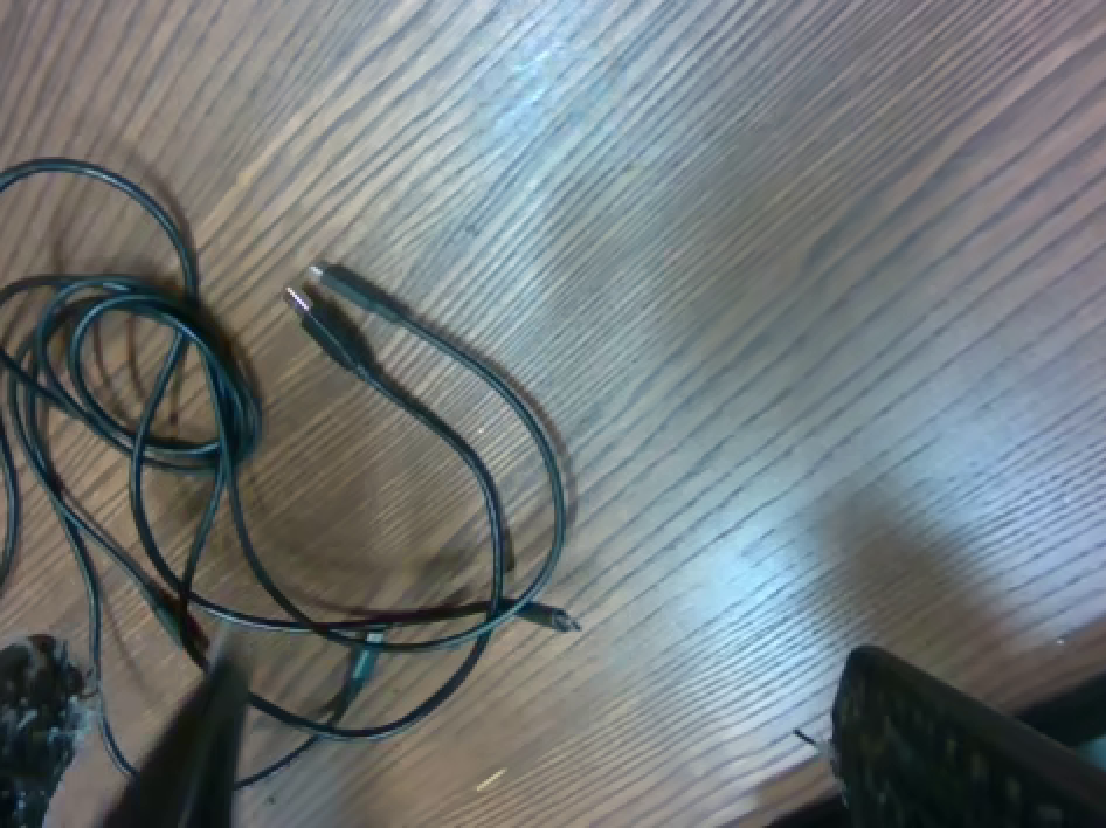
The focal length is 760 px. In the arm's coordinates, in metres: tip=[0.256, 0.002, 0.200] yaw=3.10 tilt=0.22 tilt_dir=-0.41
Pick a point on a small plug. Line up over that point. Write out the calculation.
Small plug: pixel (323, 323)
Where the gripper would land: (589, 310)
Error right in the image ≈ -0.107 m
Error up in the image ≈ -0.011 m
Image right, in the arm's axes = (cos(yaw), sin(yaw)) = (cos(3.10), sin(3.10)) = (-0.999, 0.042)
Image up, in the arm's axes = (-sin(yaw), cos(yaw)) = (-0.042, -0.999)
Move = error right × image right + error up × image up = -0.107 × (-0.999, 0.042) + (-0.011) × (-0.042, -0.999) = (0.107, 0.006) m
Target = tip + move = (0.256, 0.002) + (0.107, 0.006) = (0.363, 0.008) m
Length of the move = √(0.107² + 0.006²) = 0.107 m
Lined up to begin with (within 0.02 m)? 0.107 ≥ 0.02, so no
